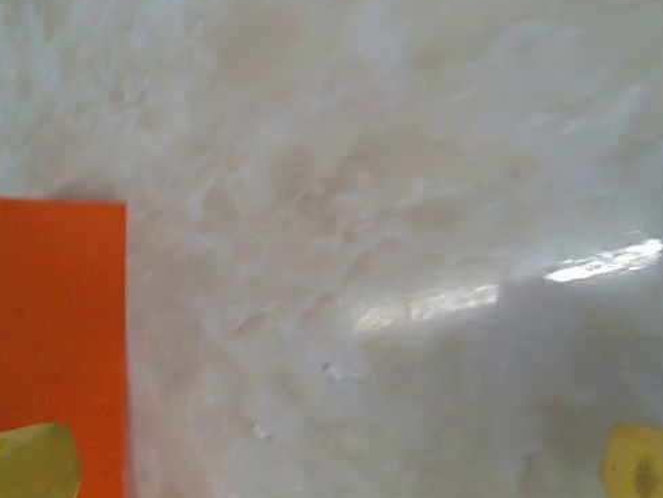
the thin orange square paper sheet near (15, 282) offset from the jaw tips along pointing direction	156 mm
L/R offset from the fingertips to the thin orange square paper sheet	left by 156 mm
